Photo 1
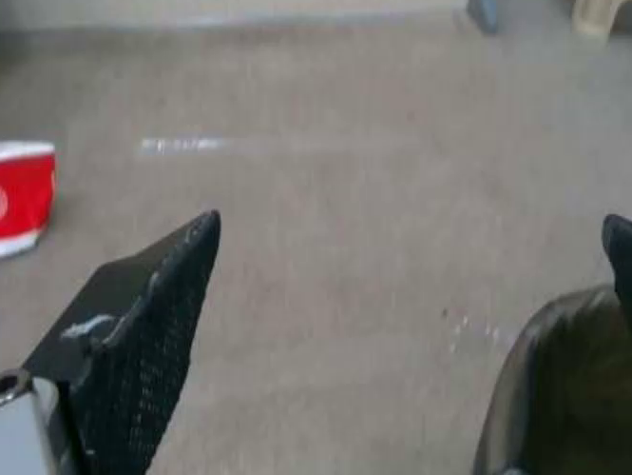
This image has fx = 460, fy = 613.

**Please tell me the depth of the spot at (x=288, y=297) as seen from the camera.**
63.8 cm

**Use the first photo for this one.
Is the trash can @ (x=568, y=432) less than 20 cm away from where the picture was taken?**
no

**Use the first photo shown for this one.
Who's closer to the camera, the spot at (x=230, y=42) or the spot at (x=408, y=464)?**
the spot at (x=408, y=464)

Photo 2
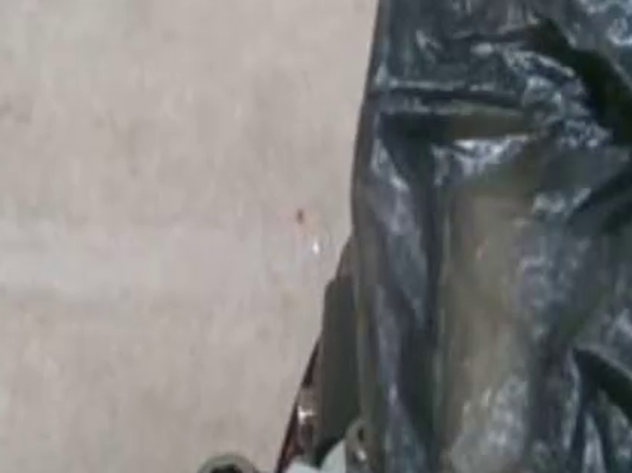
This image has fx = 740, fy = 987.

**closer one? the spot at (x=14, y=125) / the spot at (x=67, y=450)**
the spot at (x=67, y=450)

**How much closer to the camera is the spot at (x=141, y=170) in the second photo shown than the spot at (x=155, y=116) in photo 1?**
32.8 cm

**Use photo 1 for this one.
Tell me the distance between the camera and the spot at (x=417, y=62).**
107.1 cm

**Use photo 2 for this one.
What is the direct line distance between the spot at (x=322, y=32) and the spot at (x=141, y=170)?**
23.9 cm

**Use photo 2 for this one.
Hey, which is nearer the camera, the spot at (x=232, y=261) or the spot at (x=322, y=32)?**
the spot at (x=232, y=261)

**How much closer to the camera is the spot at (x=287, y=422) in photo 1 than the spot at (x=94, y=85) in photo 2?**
10.0 cm

